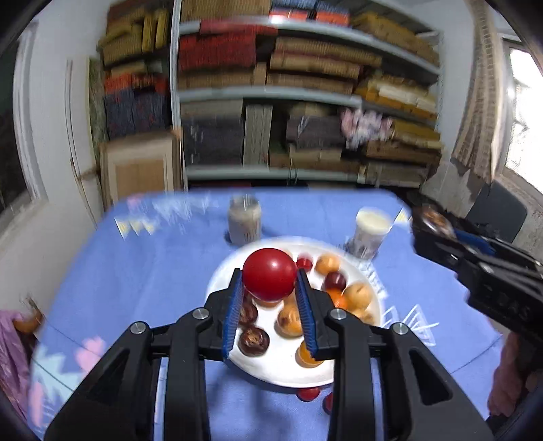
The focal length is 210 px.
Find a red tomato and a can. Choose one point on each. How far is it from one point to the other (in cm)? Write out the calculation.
Red tomato: pixel (270, 279), depth ~ 10.4 cm
Can: pixel (245, 224), depth ~ 37.0 cm
Difference in the image plane ~ 4.9 cm
Depth difference = 37.0 - 10.4 = 26.6 cm
Distance = sqrt(difference in the image plane**2 + depth difference**2) = sqrt(4.9**2 + 26.6**2) = 27.0 cm
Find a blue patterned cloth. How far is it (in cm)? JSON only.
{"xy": [153, 271], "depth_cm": 33.7}
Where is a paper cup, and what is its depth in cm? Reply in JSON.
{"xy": [372, 231], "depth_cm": 33.7}
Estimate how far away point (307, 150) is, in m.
1.246
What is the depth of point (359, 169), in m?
1.316
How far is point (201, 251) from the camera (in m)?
0.391
